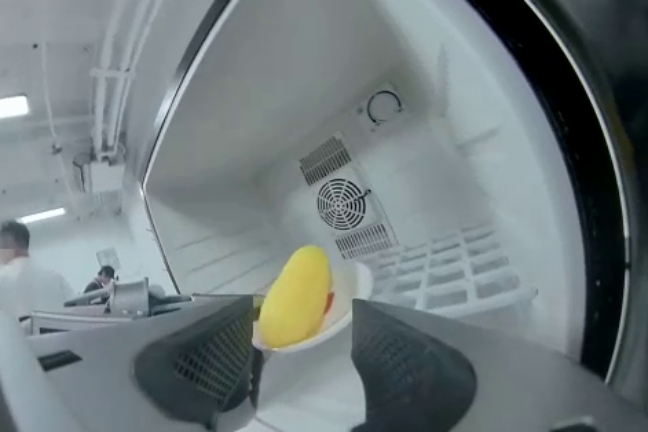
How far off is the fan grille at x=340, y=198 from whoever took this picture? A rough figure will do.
The depth is 30 cm.

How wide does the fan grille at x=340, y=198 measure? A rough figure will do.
Around 7 cm, I'd say.

